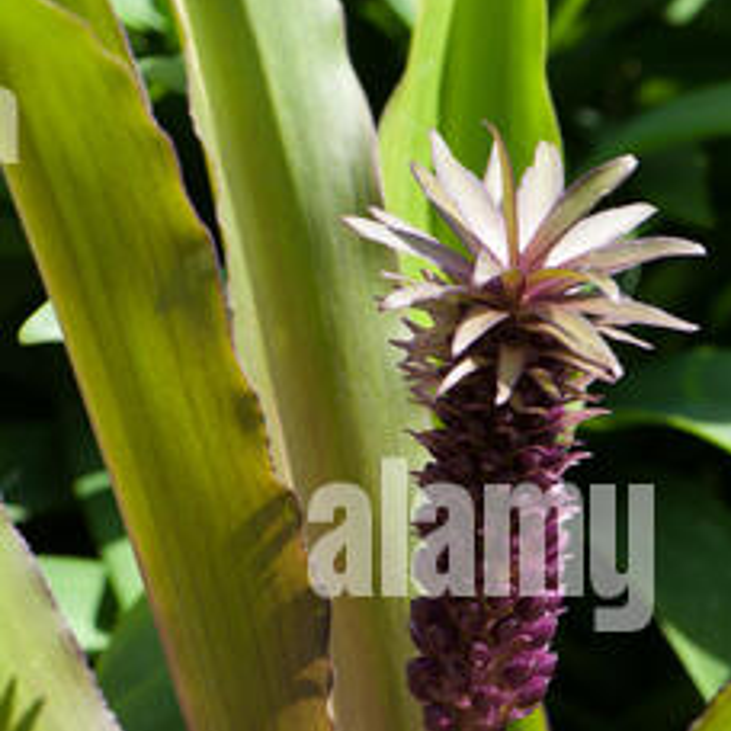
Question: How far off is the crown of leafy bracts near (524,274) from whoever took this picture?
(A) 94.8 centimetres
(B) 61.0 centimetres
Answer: B

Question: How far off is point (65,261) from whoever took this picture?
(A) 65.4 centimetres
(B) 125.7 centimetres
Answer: A

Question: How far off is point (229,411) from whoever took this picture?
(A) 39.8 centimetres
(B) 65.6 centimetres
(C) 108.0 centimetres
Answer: B

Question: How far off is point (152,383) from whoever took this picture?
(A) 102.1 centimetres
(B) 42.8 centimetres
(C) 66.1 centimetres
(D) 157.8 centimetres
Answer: C

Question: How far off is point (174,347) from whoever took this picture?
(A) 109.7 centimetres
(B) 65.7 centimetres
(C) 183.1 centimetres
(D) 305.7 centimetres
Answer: B

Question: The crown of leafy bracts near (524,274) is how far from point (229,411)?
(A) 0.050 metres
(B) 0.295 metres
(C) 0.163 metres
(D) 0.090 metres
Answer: D

